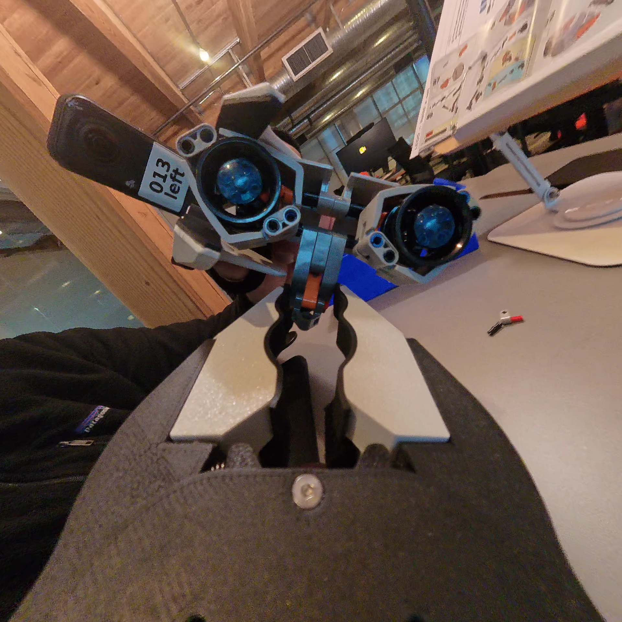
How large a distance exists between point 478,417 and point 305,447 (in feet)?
0.774

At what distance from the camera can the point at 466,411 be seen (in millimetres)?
69

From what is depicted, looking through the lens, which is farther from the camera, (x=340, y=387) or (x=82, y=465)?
(x=82, y=465)

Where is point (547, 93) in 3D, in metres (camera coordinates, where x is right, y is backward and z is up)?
(0.232, -0.256, 0.213)

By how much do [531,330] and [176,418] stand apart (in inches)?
11.75

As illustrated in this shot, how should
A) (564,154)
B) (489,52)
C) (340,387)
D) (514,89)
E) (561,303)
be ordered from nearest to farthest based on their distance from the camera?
(340,387) → (561,303) → (514,89) → (489,52) → (564,154)

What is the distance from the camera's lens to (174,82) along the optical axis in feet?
12.140

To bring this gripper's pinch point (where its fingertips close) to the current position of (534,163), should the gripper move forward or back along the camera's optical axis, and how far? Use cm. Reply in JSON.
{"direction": "forward", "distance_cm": 44.4}

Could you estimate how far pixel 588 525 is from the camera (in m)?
0.132

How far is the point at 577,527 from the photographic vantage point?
0.440 ft

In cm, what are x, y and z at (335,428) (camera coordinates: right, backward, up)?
(2.6, -28.5, -12.8)

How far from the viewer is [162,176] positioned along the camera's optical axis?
19.5 cm

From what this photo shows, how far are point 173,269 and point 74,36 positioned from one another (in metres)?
3.540

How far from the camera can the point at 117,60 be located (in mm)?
2895

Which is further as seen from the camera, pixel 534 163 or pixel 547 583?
pixel 534 163

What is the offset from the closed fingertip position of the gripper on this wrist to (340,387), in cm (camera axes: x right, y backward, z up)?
(0.8, 7.6, -3.7)

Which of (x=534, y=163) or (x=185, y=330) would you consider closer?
(x=185, y=330)

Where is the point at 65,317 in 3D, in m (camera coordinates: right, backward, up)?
(-2.183, -2.325, -0.062)

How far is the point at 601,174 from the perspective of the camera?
1.242 ft

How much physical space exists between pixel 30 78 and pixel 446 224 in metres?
0.982

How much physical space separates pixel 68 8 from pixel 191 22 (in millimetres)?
1370

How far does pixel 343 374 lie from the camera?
7.9 cm

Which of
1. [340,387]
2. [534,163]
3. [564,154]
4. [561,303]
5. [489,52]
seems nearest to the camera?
[340,387]

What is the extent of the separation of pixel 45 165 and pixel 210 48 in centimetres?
450.6

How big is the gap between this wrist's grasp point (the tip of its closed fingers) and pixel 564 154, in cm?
71.7

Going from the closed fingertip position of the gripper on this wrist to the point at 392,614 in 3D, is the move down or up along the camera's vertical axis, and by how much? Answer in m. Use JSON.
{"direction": "down", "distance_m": 0.058}

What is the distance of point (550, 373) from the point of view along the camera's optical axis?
20.3 cm
